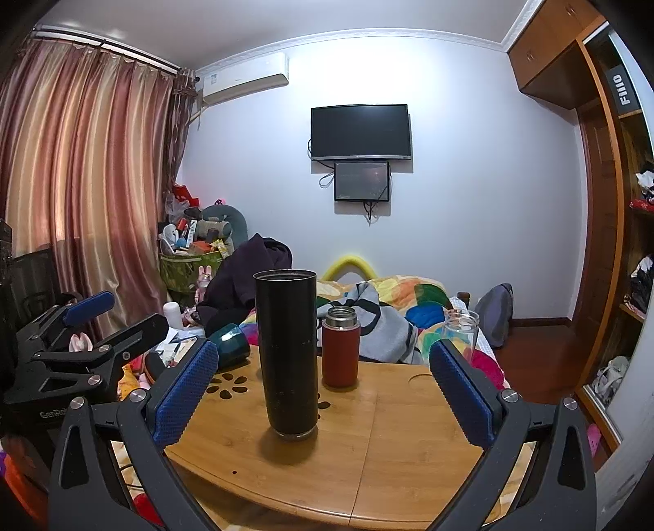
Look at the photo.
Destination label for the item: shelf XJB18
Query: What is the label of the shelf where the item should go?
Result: XJB18
Query: What's the front-to-back distance from the surface at [249, 397] to the surface at [525, 263], relative to the camera, in inches?
Result: 47.7
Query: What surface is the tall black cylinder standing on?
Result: A wooden table
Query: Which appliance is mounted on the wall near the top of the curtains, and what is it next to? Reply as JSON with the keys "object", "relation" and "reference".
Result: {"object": "white air conditioner", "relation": "next to", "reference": "striped curtains"}
Query: Between the red flask at [340, 349] and the surface at [514, 180], which is nearer the lens?
Result: red flask at [340, 349]
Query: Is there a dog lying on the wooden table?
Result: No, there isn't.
Query: How far into the scene is the surface at [223, 409], counting from the camera, in inches?
Result: 12.4
